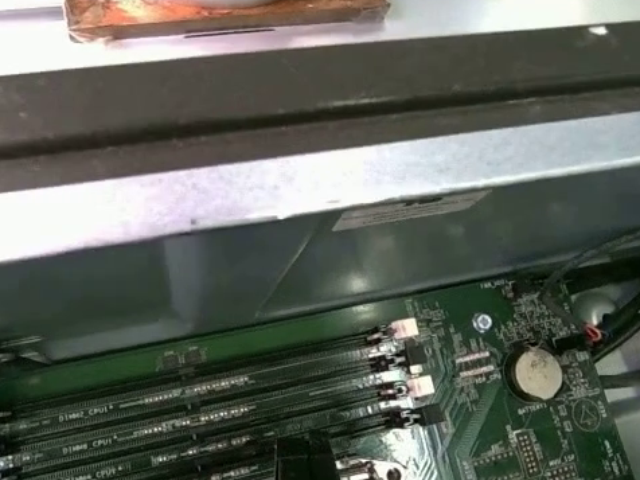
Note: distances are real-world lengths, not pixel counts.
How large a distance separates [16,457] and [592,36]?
18.7 centimetres

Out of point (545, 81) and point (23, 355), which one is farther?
point (23, 355)

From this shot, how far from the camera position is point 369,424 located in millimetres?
194

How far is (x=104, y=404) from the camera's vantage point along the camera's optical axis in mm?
175

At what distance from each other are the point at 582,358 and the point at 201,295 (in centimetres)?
16.9

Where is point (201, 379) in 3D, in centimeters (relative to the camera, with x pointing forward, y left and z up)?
(18.5, 4.2, -5.0)

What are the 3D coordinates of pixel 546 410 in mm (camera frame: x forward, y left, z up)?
(215, -89, -67)

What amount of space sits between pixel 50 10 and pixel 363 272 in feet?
0.650

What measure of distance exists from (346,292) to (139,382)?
0.258 feet

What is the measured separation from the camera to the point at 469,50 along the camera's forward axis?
6.3 centimetres

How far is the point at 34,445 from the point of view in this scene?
16.5 cm

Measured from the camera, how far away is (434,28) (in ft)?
0.941

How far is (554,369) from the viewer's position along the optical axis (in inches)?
8.44

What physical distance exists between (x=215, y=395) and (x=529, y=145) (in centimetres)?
15.1

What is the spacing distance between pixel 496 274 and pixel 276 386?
0.325ft

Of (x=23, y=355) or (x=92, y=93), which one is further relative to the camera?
(x=23, y=355)

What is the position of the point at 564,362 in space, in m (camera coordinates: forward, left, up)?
(0.223, -0.099, -0.050)

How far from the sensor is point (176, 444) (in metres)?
0.177

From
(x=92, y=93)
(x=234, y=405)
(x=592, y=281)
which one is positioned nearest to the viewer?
(x=92, y=93)

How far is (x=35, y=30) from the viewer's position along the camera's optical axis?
234 mm

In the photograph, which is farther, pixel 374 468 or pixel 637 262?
pixel 637 262

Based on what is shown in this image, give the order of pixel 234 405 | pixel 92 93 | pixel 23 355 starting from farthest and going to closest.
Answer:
pixel 234 405 > pixel 23 355 > pixel 92 93

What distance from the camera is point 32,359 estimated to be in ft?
0.561
